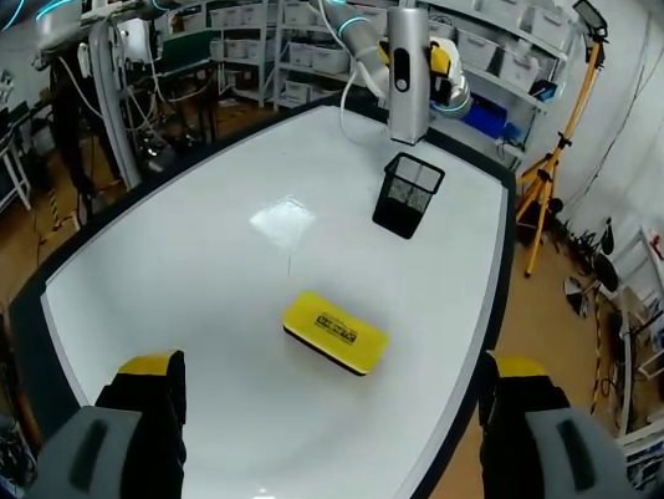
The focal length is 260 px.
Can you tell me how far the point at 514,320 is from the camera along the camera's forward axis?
3.929ft

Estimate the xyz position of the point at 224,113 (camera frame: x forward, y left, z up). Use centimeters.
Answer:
(234.6, 114.5, 143.0)

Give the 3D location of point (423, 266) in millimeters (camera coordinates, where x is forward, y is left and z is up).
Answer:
(368, -134, -26)

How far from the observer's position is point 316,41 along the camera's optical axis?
6.279 feet

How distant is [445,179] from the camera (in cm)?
53.3

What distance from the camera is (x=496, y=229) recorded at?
1.470 ft

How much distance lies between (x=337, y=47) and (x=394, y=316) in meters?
2.306

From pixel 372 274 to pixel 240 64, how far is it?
10.056ft

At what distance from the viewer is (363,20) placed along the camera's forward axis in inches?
14.88

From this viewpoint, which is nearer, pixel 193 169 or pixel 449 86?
pixel 449 86

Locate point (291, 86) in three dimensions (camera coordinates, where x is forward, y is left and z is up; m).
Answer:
(2.224, 0.404, 1.615)

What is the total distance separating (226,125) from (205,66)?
3.143 feet

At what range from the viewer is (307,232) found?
38.5 centimetres

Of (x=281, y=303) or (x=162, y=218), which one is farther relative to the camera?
(x=162, y=218)

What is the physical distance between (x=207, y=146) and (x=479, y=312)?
622mm

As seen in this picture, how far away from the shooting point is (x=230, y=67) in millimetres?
2377

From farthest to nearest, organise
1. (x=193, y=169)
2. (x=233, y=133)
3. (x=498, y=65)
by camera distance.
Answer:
(x=498, y=65), (x=233, y=133), (x=193, y=169)

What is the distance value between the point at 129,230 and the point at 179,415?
0.409 metres

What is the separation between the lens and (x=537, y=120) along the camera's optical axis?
1.413m

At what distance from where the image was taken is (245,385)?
238 mm

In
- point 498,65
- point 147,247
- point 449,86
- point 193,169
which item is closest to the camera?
point 449,86

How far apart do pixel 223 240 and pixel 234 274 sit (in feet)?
0.206

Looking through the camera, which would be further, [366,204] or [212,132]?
[212,132]
